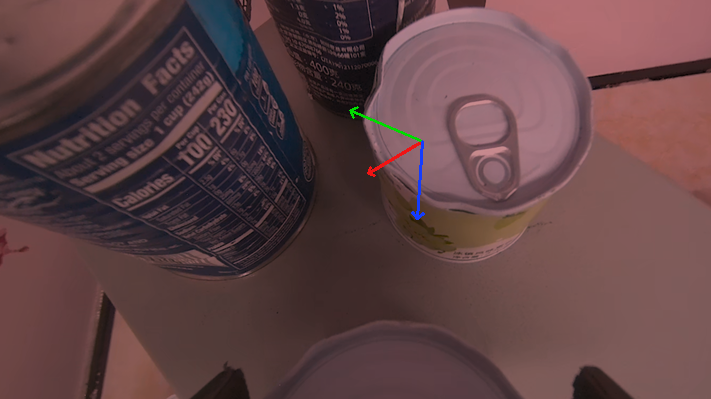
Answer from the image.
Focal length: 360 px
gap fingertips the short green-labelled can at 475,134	7.4 cm.
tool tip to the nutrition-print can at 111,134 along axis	0.8 cm.
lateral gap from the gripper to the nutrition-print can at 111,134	5.9 cm left.
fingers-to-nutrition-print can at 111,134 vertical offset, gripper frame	6.5 cm up.
